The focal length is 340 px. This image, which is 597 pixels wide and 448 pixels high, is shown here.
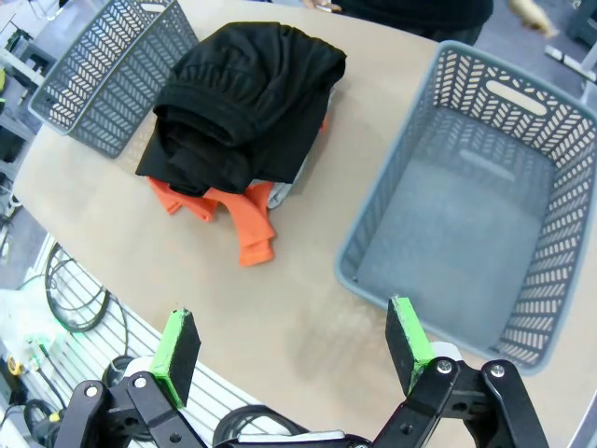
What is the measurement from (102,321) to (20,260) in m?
1.818

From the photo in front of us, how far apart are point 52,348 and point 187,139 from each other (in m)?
0.658

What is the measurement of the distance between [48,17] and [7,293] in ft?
12.148

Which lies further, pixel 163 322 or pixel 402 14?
pixel 402 14

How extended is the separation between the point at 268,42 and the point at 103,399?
401 millimetres

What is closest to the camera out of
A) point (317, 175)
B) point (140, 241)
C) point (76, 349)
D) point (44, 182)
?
point (317, 175)

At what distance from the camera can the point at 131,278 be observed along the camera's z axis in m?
0.477

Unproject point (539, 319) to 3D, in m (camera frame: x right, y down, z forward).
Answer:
(0.242, 0.086, 0.274)

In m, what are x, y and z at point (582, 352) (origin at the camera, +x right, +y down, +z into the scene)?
(0.377, 0.157, 0.316)

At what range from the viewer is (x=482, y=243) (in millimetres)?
380

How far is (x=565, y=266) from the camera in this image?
0.262m

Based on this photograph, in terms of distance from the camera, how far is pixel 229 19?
565 millimetres

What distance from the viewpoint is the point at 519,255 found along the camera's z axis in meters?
0.365

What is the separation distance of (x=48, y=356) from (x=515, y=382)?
0.872 meters

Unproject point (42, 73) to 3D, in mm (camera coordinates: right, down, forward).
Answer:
(-2157, -1353, 2034)

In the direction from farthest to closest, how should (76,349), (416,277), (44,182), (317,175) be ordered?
(76,349)
(44,182)
(317,175)
(416,277)

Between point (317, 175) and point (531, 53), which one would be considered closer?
point (317, 175)

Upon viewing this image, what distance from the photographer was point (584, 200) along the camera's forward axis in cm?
26.6

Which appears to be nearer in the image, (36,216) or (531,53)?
(36,216)

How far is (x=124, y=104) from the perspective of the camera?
48.6cm

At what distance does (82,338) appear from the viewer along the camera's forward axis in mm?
637

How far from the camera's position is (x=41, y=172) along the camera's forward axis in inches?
23.33

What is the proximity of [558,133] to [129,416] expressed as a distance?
1.607ft
